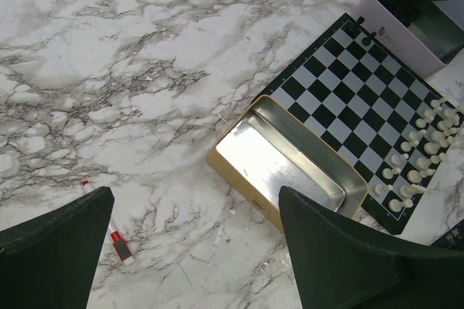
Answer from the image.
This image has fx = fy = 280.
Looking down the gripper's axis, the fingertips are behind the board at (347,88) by 29 cm.
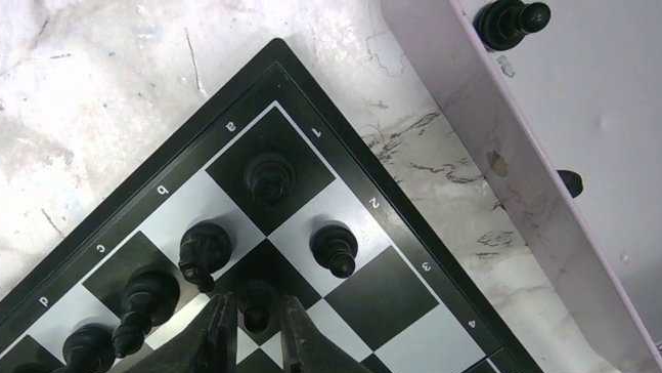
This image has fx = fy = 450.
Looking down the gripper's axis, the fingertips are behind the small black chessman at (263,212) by 3 cm.
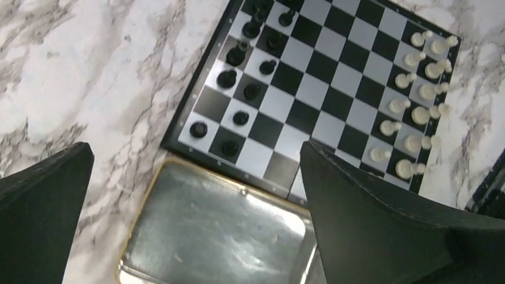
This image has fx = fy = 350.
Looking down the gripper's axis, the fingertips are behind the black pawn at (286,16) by 25 cm.
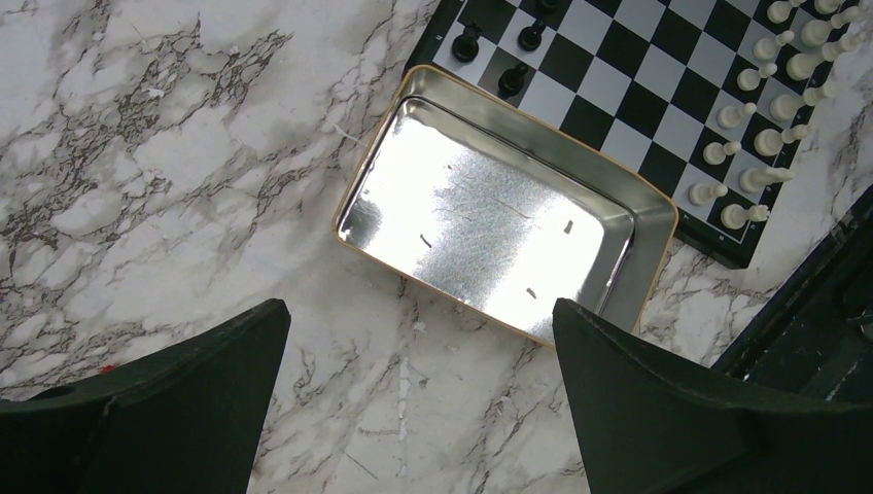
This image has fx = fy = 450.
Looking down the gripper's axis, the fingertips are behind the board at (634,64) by 22 cm.
